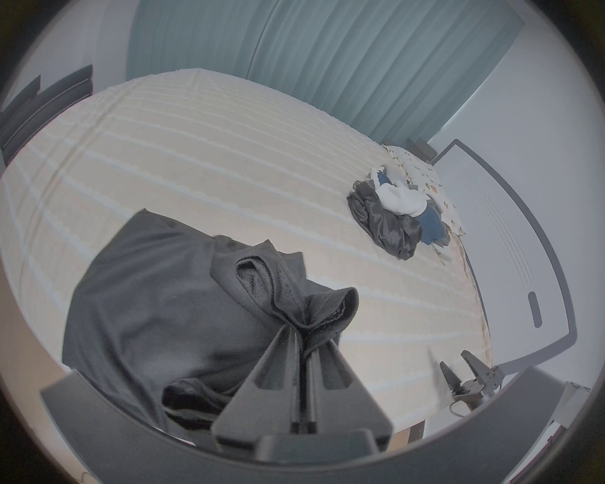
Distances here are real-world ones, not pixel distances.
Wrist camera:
Straight-line distance, pixel (x=381, y=156) to pixel (x=283, y=194): 81.3 cm.
The photo places pixel (x=392, y=348) at a depth of 23.0 cm.
The range from the camera to pixel (x=412, y=262) is 38.9 cm.
The depth of pixel (x=381, y=156) is 81.5 cm.
Between pixel (x=403, y=199) and pixel (x=179, y=253), the greater distance from the camera belongs to pixel (x=403, y=199).
The vector from pixel (x=392, y=348) to pixel (x=403, y=199) has a length of 33.8 cm.
Relative to the camera, pixel (x=283, y=194) sits at a depth of 30.5 cm.
